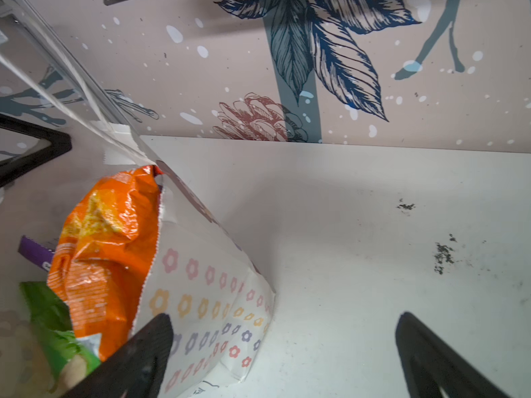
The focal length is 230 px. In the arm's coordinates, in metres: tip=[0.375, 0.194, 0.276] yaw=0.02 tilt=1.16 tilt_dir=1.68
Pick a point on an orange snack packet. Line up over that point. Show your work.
Orange snack packet: at (104, 254)
Going straight down, the gripper lands at: (325, 369)
Offset right in the image ≈ -0.129 m
Offset up in the image ≈ 0.051 m
Image right, in the arm's axes = (cos(yaw), sin(yaw)) = (cos(0.02), sin(0.02)) = (1.000, 0.020)
Image up, in the arm's axes = (-sin(yaw), cos(yaw)) = (-0.020, 1.000)
Move = offset right × image right + offset up × image up = -0.129 × (1.000, 0.020) + 0.051 × (-0.020, 1.000) = (-0.130, 0.048) m
Goal = tip + move = (0.375, 0.194) + (-0.130, 0.048) = (0.245, 0.242) m
Distance to move = √((-0.130)² + 0.048²) = 0.139 m
Lined up already (within 0.02 m)? 0.139 ≥ 0.02, so no
